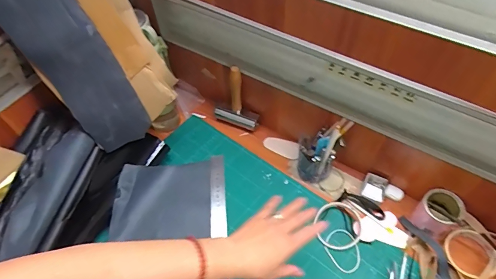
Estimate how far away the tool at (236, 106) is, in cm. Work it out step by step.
Edge pixels: (238, 67), (218, 119)
Physical span parallel to the image plane ≈ 12.2 cm
Span in pixels = sqrt((238 - 218)^2 + (119 - 67)^2) = 56 px
Focal length ≈ 350 px
Distance from the camera = focal length * physical span / span in pixels = 350 * 12.2 / 56 = 76.2 cm
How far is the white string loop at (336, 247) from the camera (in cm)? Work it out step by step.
Edge pixels: (341, 202), (341, 271)
Physical span parallel to the image plane ≈ 12.9 cm
Span in pixels = 271 - 202 = 69 px
Distance from the camera = focal length * physical span / span in pixels = 350 * 12.9 / 69 = 65.4 cm
